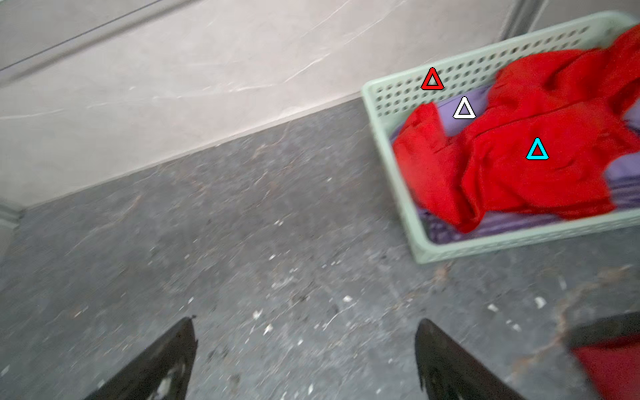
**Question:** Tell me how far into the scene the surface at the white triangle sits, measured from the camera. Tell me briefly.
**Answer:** Estimated at 0.338 m.

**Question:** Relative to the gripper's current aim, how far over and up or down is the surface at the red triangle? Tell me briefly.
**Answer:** Jog 0.194 m right and 0.090 m up.

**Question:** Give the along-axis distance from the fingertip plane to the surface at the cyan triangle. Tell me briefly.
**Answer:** About 0.185 m.

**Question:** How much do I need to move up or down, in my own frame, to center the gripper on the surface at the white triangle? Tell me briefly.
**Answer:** That's 0.052 m up, gripper frame.

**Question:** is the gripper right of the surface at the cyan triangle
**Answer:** no

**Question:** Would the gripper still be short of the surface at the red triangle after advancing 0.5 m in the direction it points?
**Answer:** no

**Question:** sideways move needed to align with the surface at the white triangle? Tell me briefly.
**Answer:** 0.241 m right to line up with the surface at the white triangle.

